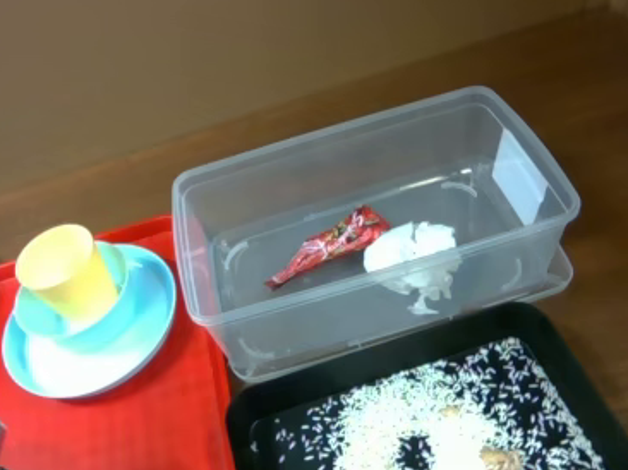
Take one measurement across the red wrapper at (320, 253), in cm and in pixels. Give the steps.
Physical span ≈ 13.2 cm
Opposite edges: (268, 286), (380, 216)
Apparent span = √((380 − 268)² + (286 − 216)²) = 132 px
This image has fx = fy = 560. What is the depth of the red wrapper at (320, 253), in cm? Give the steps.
Depth = focal length × physical span ÷ apparent span = 560 × 13.2 ÷ 132 = 56.0 cm
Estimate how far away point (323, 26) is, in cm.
66.8
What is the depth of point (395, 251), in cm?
50.0
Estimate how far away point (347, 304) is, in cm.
44.8
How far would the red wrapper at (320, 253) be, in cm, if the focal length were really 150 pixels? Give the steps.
Depth = focal length × physical span ÷ apparent span = 150 × 13.2 ÷ 132 = 15.0 cm
